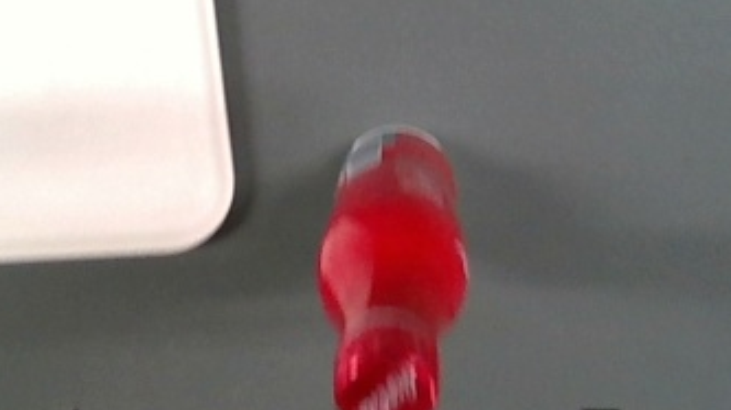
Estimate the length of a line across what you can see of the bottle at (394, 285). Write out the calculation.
Real size ≈ 4.7 cm
Opposite edges: (319, 285), (466, 285)
Size in pixels = 466 - 319 = 147 px
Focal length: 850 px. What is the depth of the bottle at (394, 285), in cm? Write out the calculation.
Depth = focal length * real size / size in pixels = 850 * 4.7 / 147 = 27.2 cm
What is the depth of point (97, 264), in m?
0.404
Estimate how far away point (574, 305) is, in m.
0.405
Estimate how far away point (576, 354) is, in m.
0.411
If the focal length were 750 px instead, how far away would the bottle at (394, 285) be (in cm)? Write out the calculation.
Depth = focal length * real size / size in pixels = 750 * 4.7 / 147 = 24.0 cm
